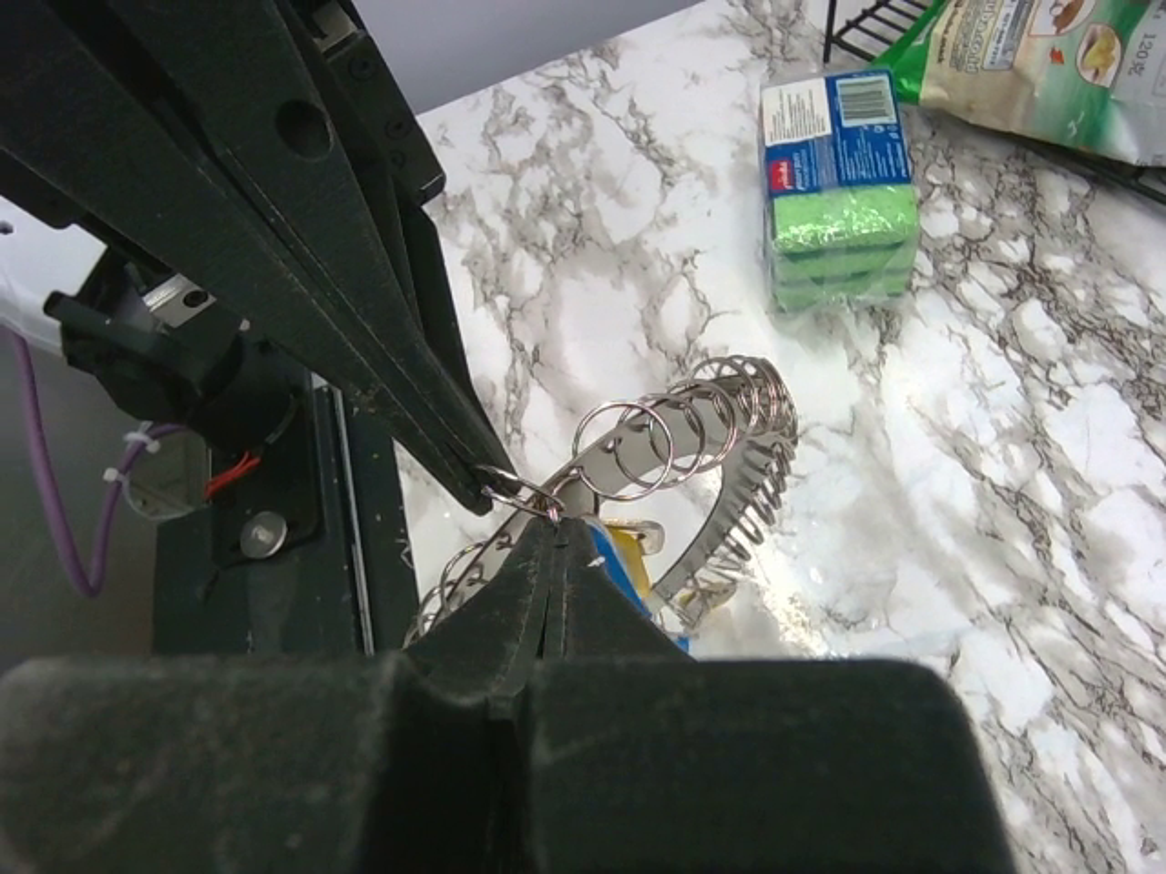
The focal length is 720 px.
If a marble started at the green sponge pack and rolled straight toward the right edge of the photo, would it cross the photo's centre line?
Answer:
no
Rotate the picture 90 degrees anticlockwise: which edge, bottom or top, is the green sponge pack now closer to?
Answer:
top
Which side of the photo is the blue tag @ <831, 126> on, right or left?
Answer:
right
Compared with the spot now at the image centre, does the blue tag @ <831, 126> slip out of the picture later or earlier when the camera turns right?
Answer:
later
